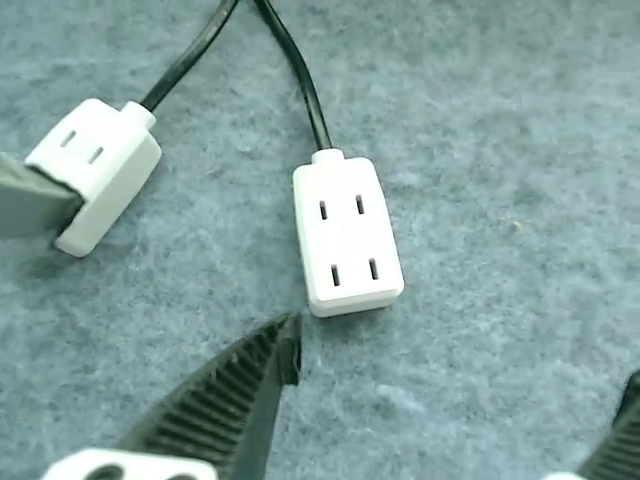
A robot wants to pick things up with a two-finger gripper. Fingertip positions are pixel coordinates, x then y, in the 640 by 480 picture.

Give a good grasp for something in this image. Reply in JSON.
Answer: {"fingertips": [[265, 246], [413, 222]]}

